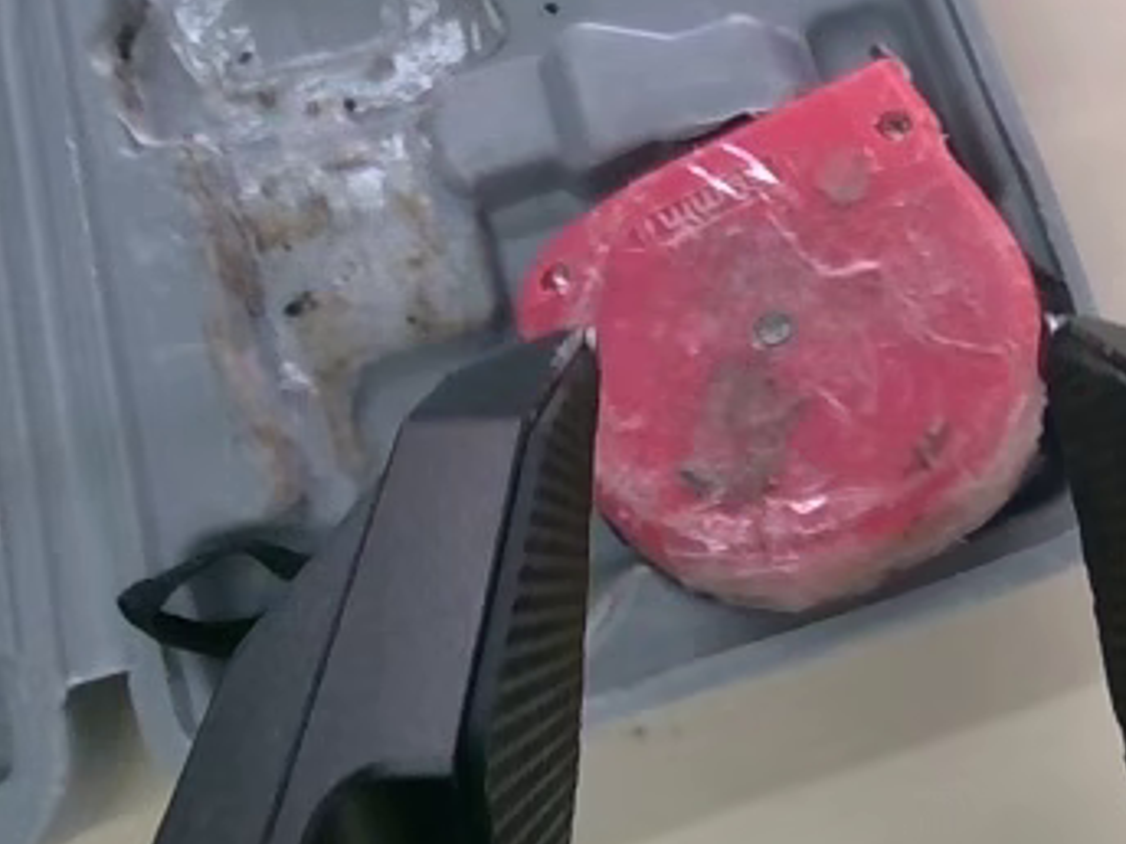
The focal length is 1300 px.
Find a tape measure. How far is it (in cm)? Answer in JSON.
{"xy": [797, 341], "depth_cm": 15.5}
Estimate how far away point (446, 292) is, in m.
0.176
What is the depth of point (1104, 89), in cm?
19.1
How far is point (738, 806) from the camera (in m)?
0.165
